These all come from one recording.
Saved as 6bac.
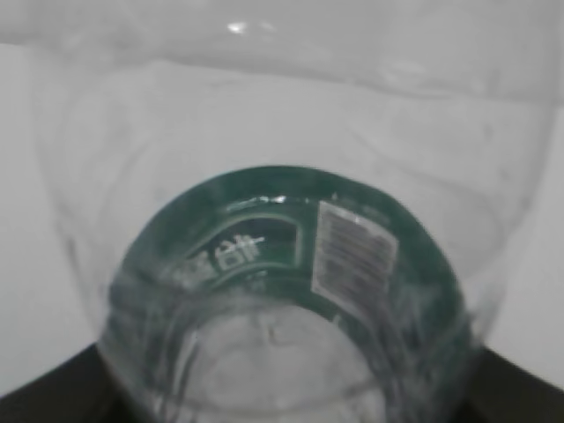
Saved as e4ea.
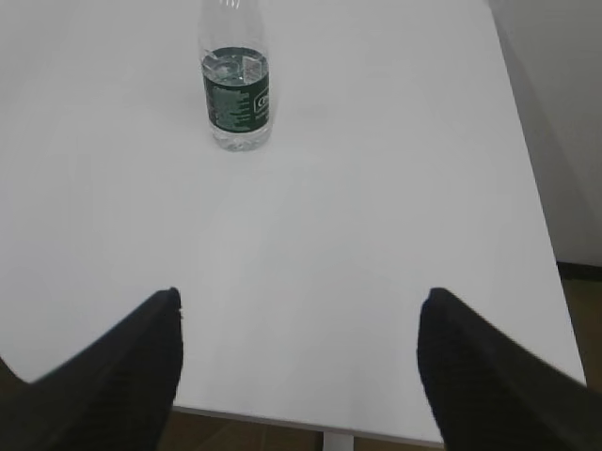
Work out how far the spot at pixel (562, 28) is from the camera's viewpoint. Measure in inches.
Maybe 28.1 in.
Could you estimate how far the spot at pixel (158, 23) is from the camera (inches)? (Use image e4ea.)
23.0 in or so.
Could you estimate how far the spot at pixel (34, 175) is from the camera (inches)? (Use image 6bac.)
10.2 in from the camera.
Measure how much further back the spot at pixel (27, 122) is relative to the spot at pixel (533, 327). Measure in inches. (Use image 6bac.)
The spot at pixel (27, 122) is farther by 3.8 in.
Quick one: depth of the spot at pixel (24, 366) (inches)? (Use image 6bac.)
Maybe 6.7 in.
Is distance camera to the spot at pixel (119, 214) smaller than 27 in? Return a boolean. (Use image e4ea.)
true
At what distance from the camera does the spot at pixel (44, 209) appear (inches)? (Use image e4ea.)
Approximately 15.9 in.
